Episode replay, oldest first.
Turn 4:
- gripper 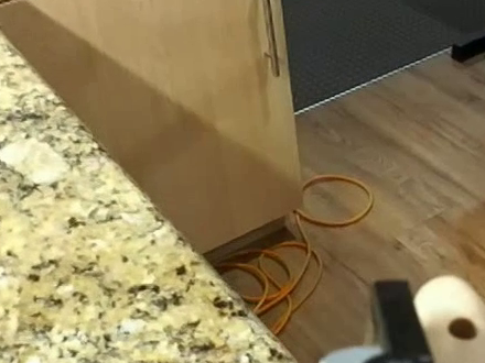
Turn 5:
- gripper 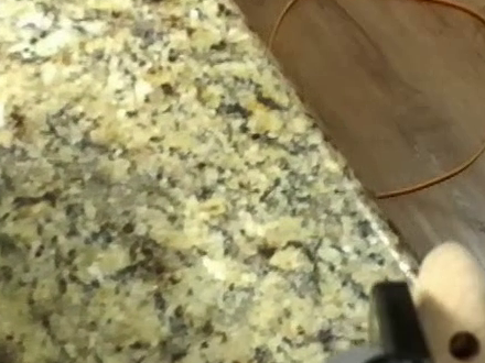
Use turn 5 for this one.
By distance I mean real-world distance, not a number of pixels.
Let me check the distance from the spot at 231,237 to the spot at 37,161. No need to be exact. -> 0.1 metres
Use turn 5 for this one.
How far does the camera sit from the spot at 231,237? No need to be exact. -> 0.4 metres
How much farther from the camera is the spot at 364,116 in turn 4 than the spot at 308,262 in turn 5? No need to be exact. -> 1.8 metres
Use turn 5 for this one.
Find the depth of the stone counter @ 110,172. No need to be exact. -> 0.4 metres
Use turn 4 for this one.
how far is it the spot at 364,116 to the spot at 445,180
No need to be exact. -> 0.3 metres
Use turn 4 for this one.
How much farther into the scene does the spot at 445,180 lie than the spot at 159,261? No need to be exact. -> 1.4 metres
